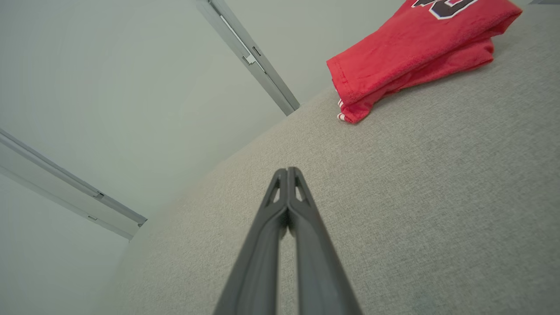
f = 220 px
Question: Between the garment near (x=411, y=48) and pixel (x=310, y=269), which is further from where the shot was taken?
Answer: The garment near (x=411, y=48)

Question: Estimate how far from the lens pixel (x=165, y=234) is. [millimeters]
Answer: Roughly 475 mm

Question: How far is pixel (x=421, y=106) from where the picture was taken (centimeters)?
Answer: Roughly 24.9 cm

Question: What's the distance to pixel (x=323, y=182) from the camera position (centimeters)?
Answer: Roughly 26.5 cm

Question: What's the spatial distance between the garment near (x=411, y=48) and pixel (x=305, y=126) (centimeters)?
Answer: Roughly 19.2 cm

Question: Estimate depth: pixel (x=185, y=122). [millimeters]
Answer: Roughly 823 mm

